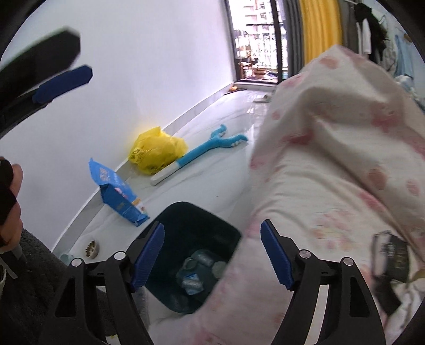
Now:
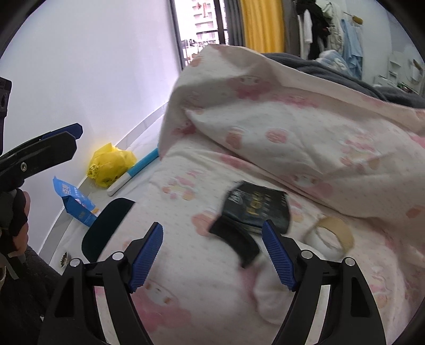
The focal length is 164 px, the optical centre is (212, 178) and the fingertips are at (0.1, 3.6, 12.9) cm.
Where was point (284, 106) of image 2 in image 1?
[414, 153]
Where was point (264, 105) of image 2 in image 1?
[400, 145]
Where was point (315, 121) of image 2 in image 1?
out of view
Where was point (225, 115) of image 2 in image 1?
[366, 143]
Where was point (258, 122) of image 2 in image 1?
[399, 165]
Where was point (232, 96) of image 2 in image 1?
[368, 120]
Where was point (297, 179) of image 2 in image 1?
[413, 230]
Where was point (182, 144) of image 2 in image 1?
[301, 159]
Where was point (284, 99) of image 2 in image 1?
[410, 142]
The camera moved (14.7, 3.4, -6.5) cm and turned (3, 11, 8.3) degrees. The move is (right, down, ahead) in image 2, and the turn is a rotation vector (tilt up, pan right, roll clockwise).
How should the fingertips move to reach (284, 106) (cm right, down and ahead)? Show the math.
Same point in image 1: (414, 153)
Lens distortion: too large to triangulate
Estimated depth ≈ 19.4 cm
Right of the camera ≈ 10.0 cm
Down from the camera ≈ -10.1 cm
Offset = (right, down, depth) - fingertips = (10.0, -10.1, 19.4) - (0.1, 3.6, 12.9) = (9.9, -13.7, 6.5) cm
Between the fingers? no
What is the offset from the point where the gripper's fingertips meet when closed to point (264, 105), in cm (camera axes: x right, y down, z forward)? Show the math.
Same point in image 1: (400, 145)
Lens distortion: too large to triangulate
Estimated depth ≈ 21.4 cm
Right of the camera ≈ 7.8 cm
Down from the camera ≈ -10.8 cm
Offset = (right, down, depth) - fingertips = (7.8, -10.8, 21.4) - (0.1, 3.6, 12.9) = (7.7, -14.4, 8.5) cm
Between the fingers? no
